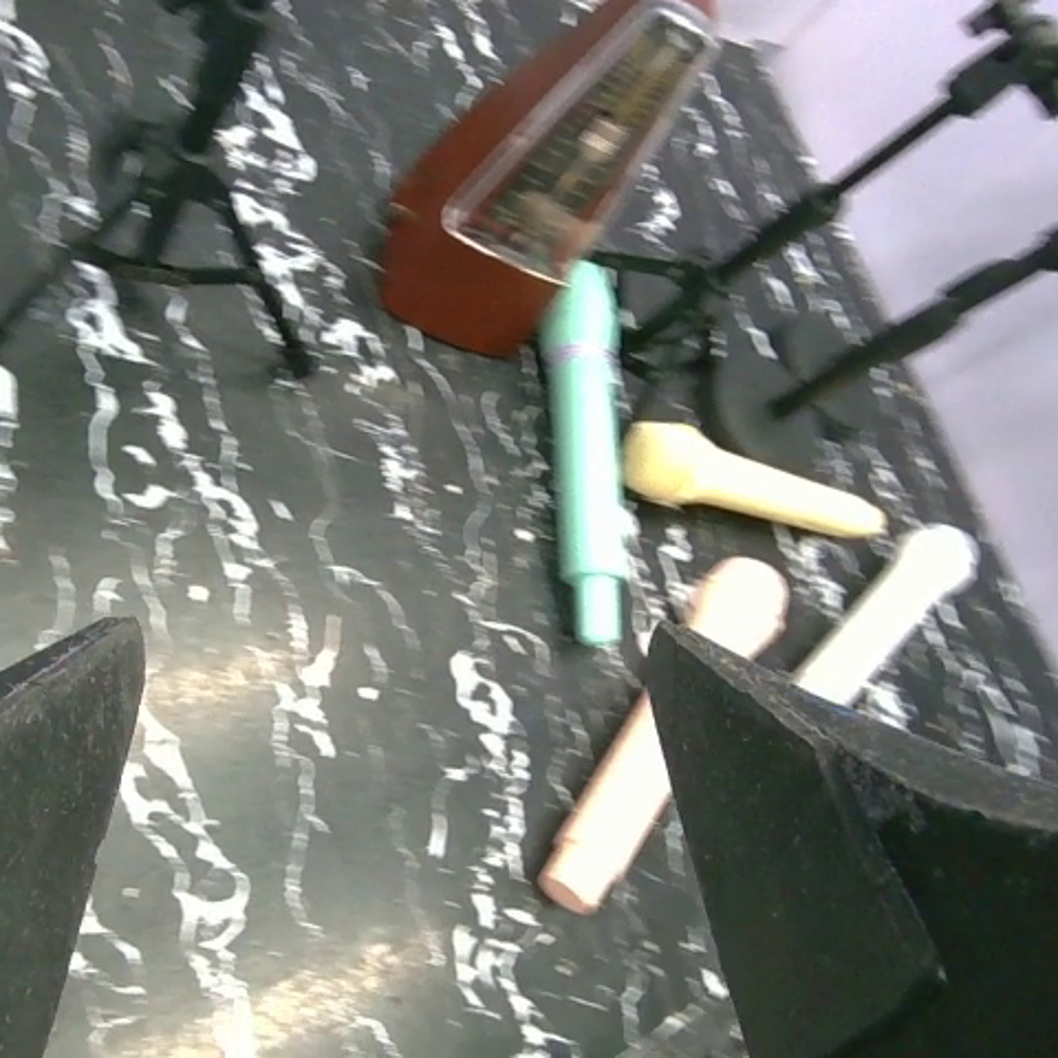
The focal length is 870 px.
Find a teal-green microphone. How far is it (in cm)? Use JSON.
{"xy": [580, 331], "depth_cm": 50.7}
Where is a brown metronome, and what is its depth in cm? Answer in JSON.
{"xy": [512, 197], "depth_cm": 43.2}
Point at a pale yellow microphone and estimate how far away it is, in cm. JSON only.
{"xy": [673, 463], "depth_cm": 49.9}
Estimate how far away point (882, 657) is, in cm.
55.4
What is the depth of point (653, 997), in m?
0.42
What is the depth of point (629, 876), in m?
0.44
